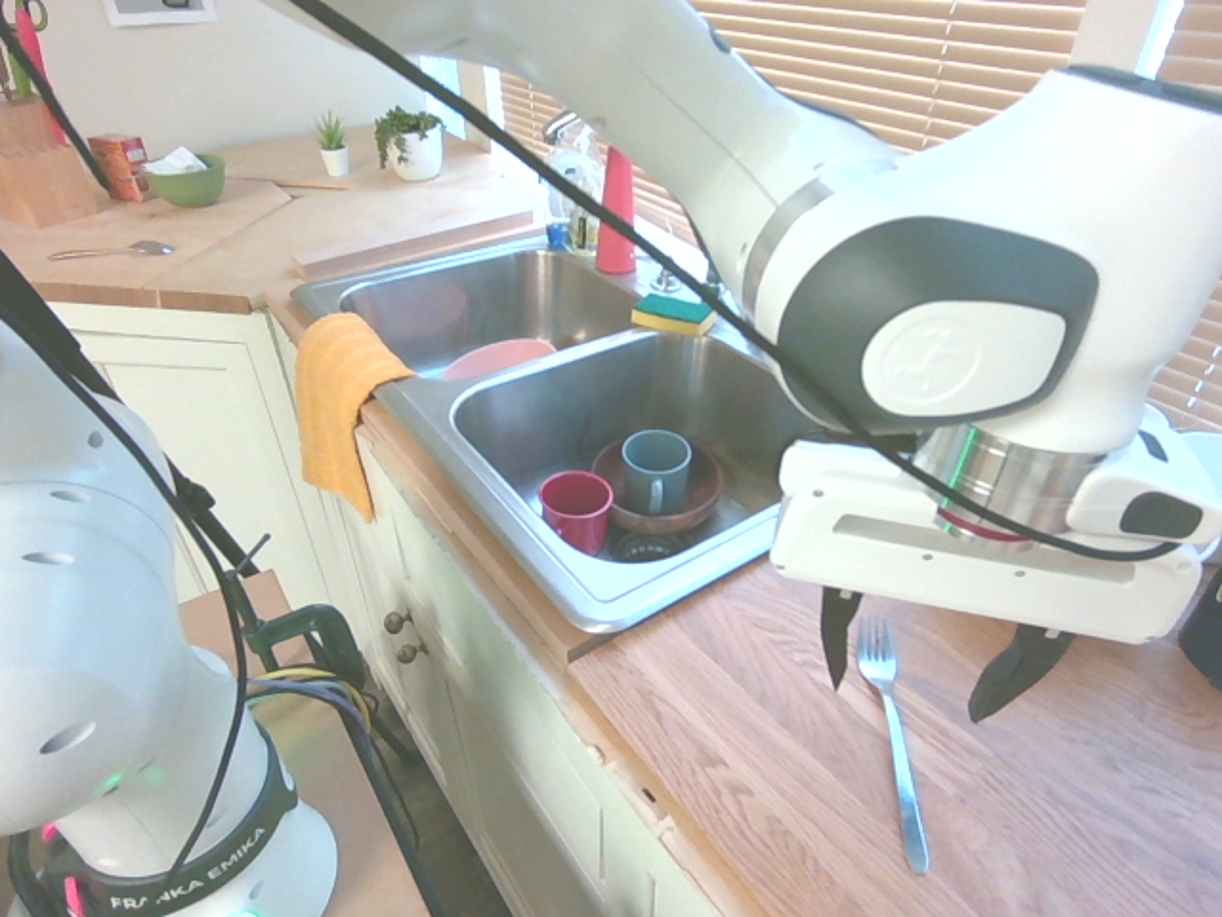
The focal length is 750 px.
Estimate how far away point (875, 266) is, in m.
0.245
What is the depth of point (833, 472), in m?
0.370
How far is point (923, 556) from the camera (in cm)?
38.2
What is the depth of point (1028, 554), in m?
0.368
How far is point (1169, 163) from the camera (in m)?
0.241
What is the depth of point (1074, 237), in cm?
25.3
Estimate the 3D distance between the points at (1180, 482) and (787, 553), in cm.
17.6
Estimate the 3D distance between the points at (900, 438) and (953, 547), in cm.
6.4
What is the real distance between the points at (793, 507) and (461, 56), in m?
0.253
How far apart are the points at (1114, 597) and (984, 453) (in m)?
0.121
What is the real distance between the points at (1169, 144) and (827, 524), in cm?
21.0
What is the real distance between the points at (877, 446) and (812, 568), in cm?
7.9
